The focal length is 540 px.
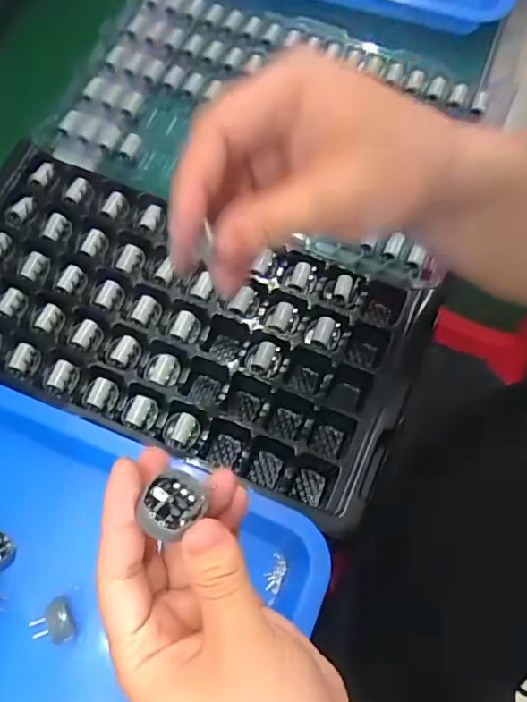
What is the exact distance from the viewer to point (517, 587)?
414 mm

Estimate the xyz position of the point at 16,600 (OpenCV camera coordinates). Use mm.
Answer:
(-168, 169, 322)

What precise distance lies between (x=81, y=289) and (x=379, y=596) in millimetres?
341

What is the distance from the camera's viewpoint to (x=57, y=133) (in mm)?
489

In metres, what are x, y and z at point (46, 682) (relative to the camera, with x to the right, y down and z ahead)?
(-0.140, 0.214, 0.301)

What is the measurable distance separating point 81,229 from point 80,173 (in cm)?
5.1

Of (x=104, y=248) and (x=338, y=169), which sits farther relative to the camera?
(x=104, y=248)

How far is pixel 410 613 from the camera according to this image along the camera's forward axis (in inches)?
16.59

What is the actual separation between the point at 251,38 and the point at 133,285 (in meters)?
0.283

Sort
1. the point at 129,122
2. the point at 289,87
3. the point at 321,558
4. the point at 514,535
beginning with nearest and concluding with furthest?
the point at 289,87 < the point at 321,558 < the point at 514,535 < the point at 129,122

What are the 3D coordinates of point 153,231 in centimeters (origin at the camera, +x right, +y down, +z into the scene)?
(-9.4, -9.0, 44.6)

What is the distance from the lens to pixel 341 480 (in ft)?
1.202

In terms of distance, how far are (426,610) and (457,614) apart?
2.2 centimetres

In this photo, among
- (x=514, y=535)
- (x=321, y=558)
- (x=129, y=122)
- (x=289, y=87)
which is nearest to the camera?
(x=289, y=87)

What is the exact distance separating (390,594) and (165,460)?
293 mm

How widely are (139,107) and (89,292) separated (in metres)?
0.194

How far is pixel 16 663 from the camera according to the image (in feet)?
0.992

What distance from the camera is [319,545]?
338mm

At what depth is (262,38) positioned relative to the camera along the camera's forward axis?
556mm

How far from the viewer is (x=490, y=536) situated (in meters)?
0.426

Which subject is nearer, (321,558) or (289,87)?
(289,87)

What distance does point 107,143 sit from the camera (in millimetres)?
488
